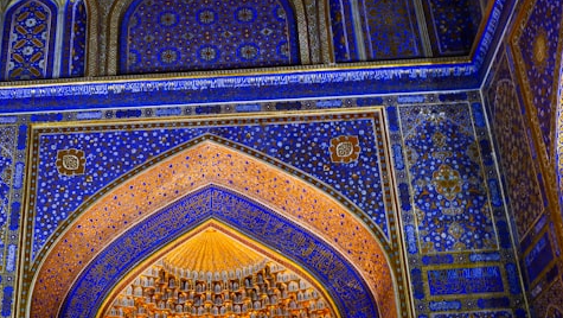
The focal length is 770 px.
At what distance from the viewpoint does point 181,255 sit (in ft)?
30.7

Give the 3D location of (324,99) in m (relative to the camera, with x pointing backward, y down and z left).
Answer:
(-8.33, -0.63, -0.44)

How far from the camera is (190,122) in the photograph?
322 inches

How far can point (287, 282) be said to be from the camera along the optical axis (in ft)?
30.4

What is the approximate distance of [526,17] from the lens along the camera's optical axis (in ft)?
22.6

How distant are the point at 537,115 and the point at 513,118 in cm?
59

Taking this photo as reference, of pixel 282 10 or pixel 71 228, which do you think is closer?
pixel 71 228

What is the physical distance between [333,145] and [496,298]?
2.19m

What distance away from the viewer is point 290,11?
899cm

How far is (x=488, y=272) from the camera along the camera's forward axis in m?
7.28

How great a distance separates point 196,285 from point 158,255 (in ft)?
4.07

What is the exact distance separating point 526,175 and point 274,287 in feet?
11.5

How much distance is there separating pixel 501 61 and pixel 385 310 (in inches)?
104

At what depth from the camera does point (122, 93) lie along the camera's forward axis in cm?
827

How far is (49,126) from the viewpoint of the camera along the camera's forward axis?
26.4ft

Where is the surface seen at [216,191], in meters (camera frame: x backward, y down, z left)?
(-8.43, 0.36, 0.72)

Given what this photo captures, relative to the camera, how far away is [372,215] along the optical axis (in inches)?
301

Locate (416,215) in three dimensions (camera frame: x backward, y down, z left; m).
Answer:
(-7.59, 0.55, -1.29)

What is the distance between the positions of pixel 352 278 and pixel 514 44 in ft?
9.28

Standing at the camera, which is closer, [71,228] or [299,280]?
[71,228]
